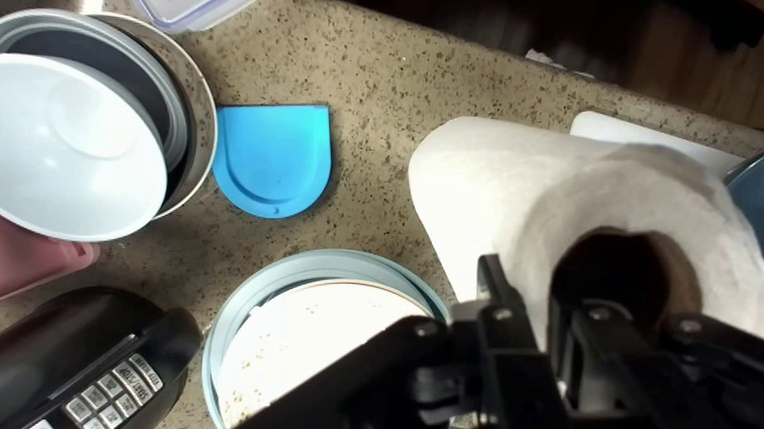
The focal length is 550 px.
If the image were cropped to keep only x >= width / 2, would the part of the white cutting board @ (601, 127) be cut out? no
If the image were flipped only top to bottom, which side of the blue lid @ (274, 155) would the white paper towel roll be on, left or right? right
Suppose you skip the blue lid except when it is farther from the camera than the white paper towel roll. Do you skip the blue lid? no
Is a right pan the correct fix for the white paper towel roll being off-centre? yes
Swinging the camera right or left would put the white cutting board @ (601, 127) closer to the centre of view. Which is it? right
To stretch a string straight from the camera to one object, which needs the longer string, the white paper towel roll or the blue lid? the blue lid
